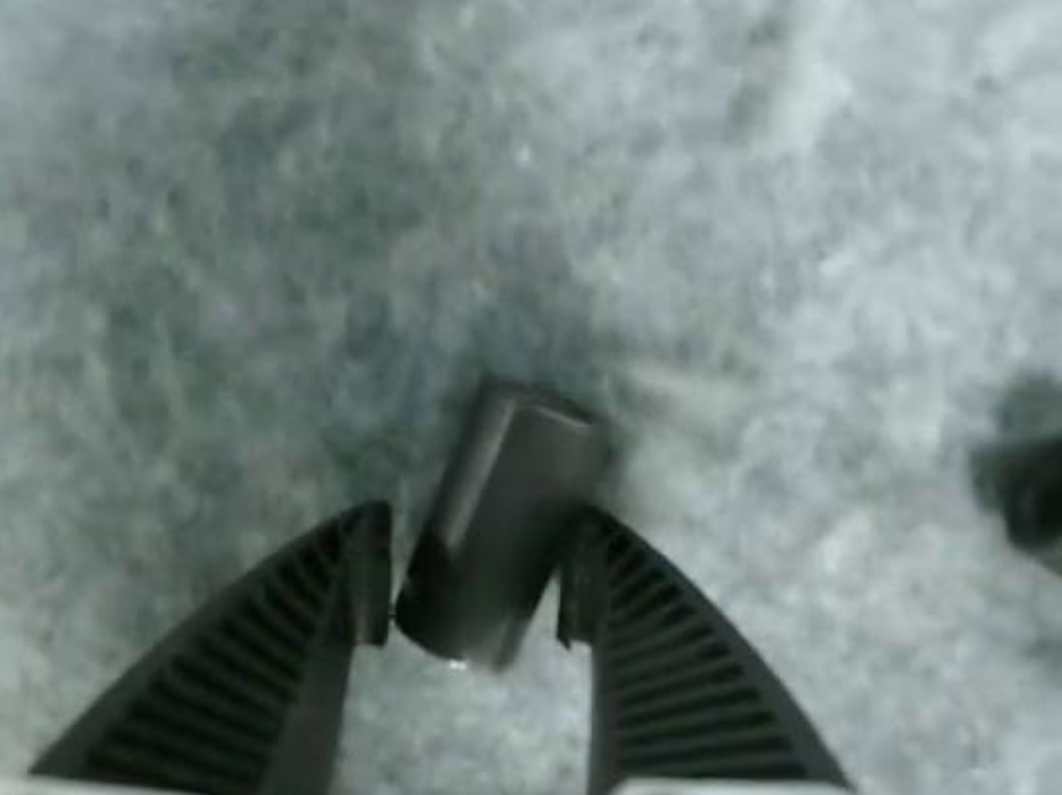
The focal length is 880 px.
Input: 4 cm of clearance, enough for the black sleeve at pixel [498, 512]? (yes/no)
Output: yes
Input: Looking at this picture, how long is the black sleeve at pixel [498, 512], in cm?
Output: around 3.6 cm
